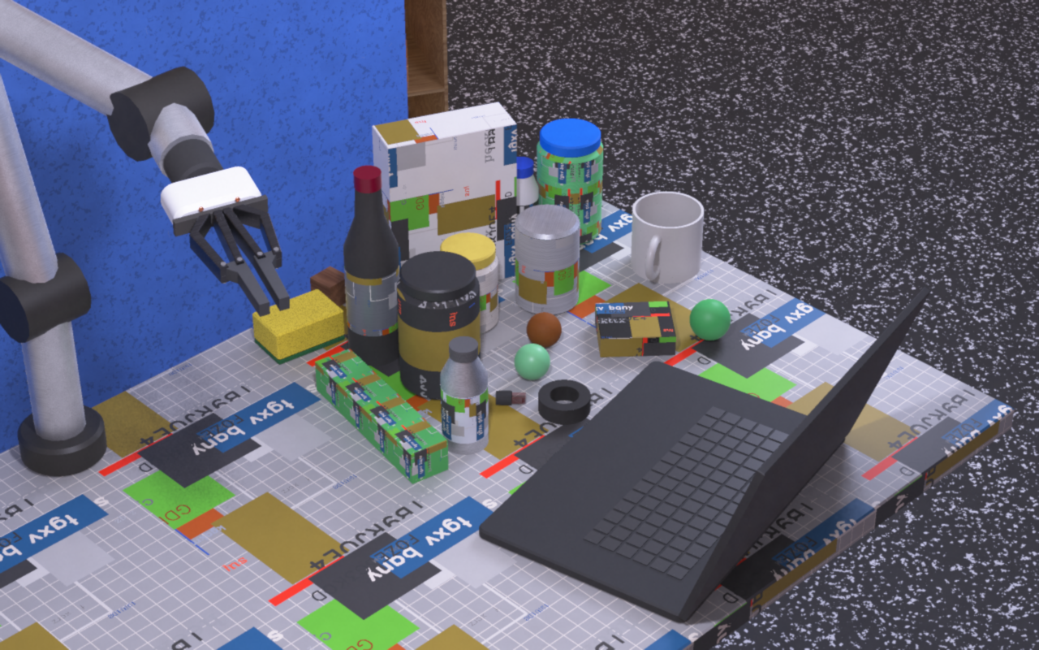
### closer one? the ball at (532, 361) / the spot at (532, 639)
The spot at (532, 639)

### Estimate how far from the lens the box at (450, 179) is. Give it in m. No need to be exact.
2.4 meters

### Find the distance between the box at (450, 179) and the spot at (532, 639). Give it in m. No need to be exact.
0.6 meters

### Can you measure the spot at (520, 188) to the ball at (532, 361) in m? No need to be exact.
0.3 meters

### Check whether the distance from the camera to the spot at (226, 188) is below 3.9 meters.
Yes

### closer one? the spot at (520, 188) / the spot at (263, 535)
The spot at (263, 535)

